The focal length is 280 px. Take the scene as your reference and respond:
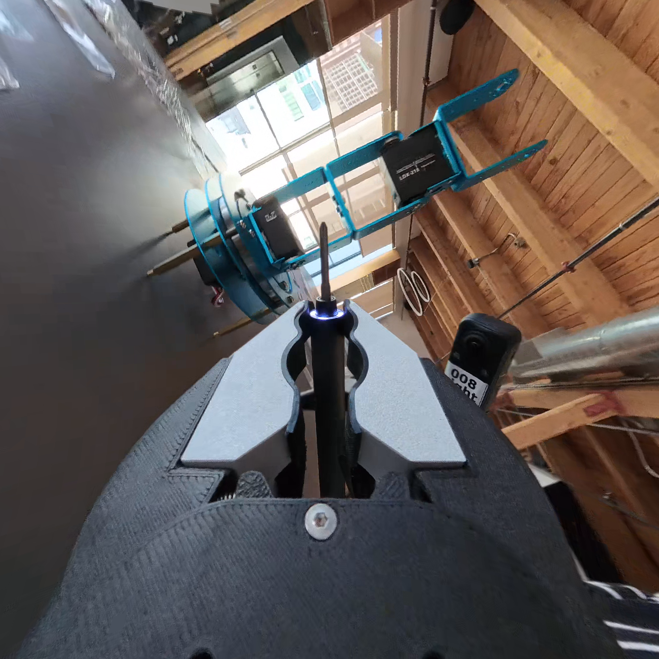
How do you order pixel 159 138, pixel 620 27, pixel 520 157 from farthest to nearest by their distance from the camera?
1. pixel 620 27
2. pixel 159 138
3. pixel 520 157

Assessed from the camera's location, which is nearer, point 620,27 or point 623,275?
point 620,27

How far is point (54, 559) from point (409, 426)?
12.1 cm

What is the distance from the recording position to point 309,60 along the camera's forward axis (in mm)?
2513

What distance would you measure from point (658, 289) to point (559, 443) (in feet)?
10.75

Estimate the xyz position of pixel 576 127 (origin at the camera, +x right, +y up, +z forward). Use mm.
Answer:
(2050, 1679, 2299)

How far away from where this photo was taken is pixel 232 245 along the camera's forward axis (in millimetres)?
179

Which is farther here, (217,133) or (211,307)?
(217,133)

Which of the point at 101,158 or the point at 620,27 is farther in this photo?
the point at 620,27

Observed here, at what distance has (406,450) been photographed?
6.6cm

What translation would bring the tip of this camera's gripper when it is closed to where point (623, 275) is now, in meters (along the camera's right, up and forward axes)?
(2.614, 0.463, 2.305)

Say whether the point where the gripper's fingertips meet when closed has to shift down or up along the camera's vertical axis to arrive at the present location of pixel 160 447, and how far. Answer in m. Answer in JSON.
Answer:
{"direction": "down", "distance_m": 0.043}

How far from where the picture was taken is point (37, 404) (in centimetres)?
10.2

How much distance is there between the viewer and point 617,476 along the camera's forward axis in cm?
324.0

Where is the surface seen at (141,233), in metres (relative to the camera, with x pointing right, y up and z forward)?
(-0.140, 0.071, 0.205)

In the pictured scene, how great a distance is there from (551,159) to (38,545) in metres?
3.77

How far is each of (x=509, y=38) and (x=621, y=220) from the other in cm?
193.0

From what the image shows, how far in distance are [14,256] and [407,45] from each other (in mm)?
4250

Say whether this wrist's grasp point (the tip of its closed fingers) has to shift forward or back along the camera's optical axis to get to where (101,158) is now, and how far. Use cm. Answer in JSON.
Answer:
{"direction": "forward", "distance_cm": 4.5}

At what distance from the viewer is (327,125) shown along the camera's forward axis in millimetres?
3812

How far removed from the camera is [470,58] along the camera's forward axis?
303.3cm

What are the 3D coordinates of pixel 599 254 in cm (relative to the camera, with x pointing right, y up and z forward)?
(252.7, 70.2, 258.8)

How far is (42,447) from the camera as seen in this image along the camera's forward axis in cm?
9.8

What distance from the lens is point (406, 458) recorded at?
6.4 centimetres

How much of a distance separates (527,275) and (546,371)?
4.618ft

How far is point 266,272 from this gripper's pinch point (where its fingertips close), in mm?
69

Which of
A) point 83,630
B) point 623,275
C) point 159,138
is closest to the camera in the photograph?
point 83,630
